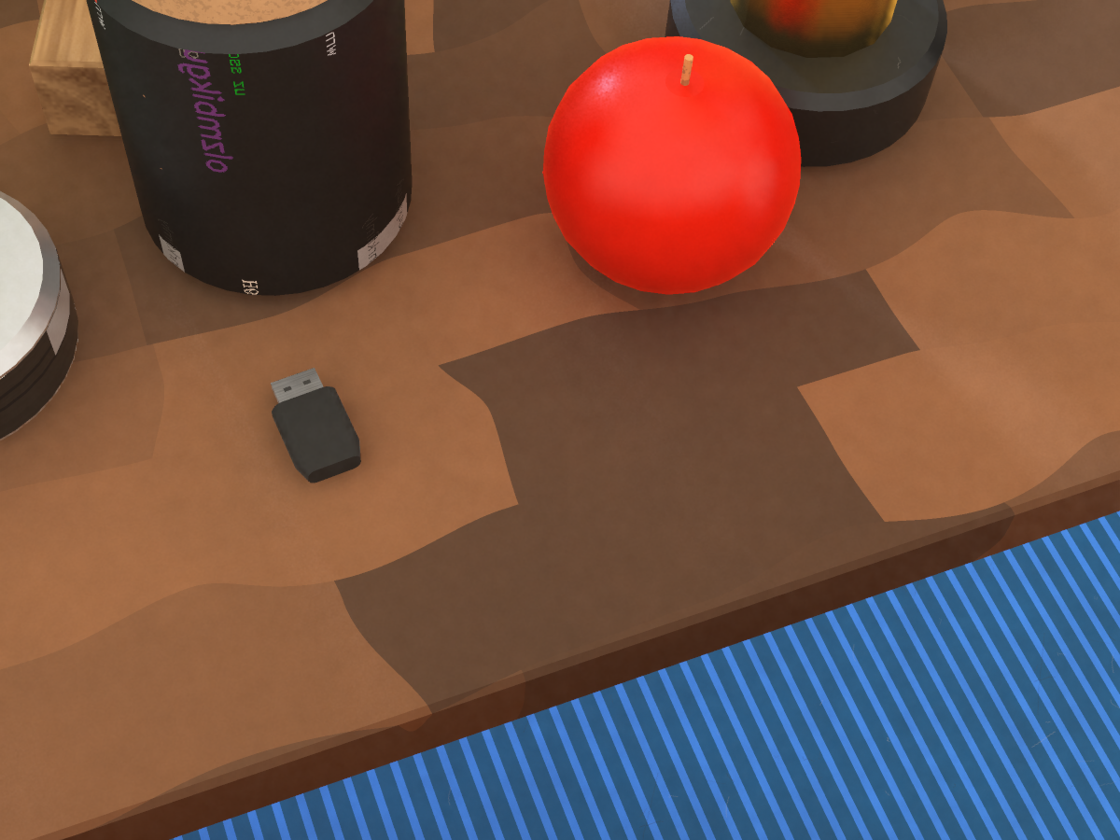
The plug at column 315, row 427 and pixel column 248, row 255 sit about 2.2 inches from each other.
From the look of it, the plug at column 315, row 427 is 19.0 inches from the camera.
Pixel column 730, row 216 sits 18.7 inches from the camera.
The actual distance between pixel column 732, row 231 and pixel column 819, row 95 is close to 3.0 inches.
The distance of pixel column 732, row 495 from pixel column 81, row 552 is about 7.4 inches.
Pixel column 730, row 216 and pixel column 574, row 523 are 3.9 inches apart.
Along the camera's viewing axis, pixel column 732, row 231 is 18.8 inches out.
